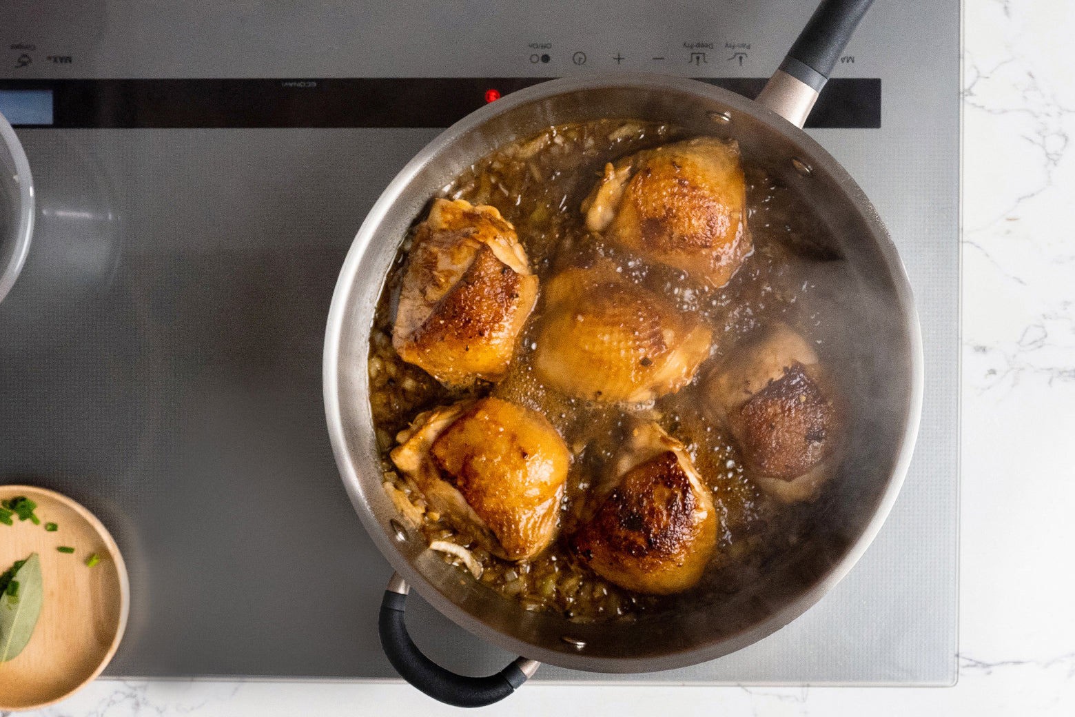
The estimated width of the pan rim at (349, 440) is 29 cm.
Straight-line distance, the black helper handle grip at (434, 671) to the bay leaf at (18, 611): 25 cm.
